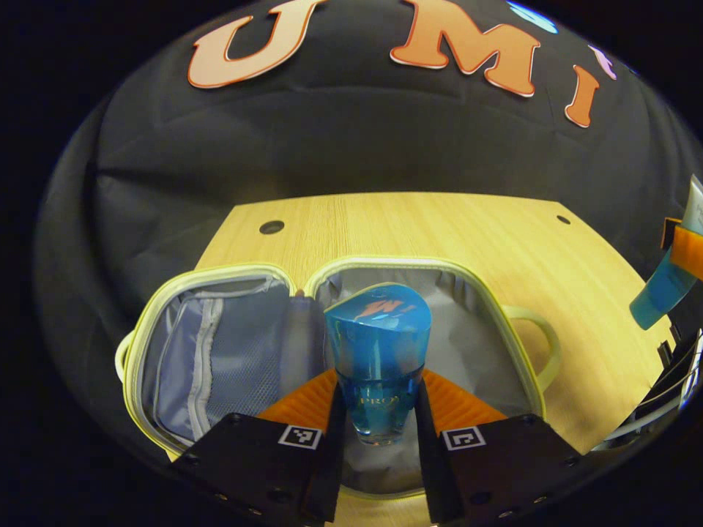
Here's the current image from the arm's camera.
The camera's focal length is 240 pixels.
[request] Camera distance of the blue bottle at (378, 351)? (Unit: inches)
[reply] 3.5in
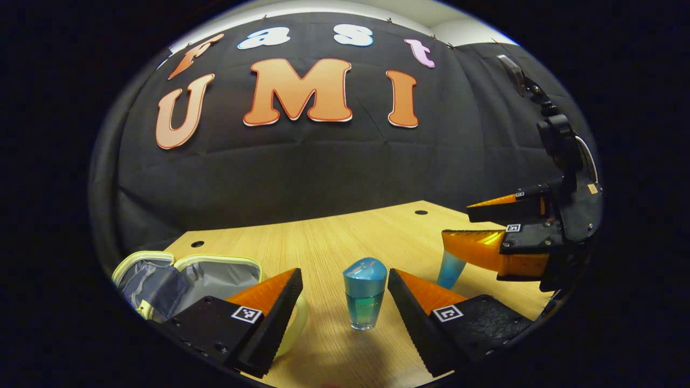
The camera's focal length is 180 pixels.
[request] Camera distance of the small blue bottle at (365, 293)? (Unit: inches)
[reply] 4.9in
